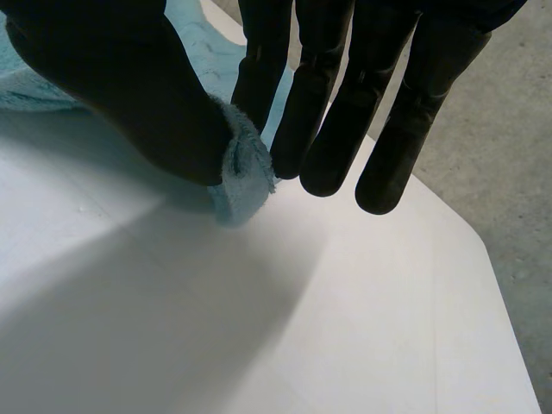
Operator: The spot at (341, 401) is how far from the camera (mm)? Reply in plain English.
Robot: The camera is separated from the spot at (341, 401) by 174 millimeters.
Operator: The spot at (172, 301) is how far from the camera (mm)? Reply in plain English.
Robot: The camera is separated from the spot at (172, 301) by 155 millimeters.
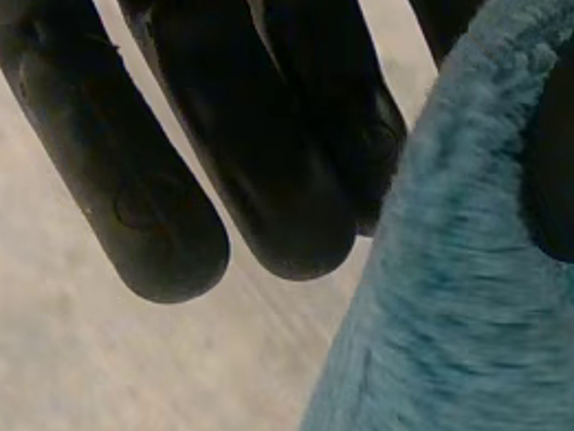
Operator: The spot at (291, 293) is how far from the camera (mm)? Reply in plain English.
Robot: The camera is separated from the spot at (291, 293) by 715 millimeters.
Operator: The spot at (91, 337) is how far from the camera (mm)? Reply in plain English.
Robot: The camera is separated from the spot at (91, 337) by 683 millimeters.
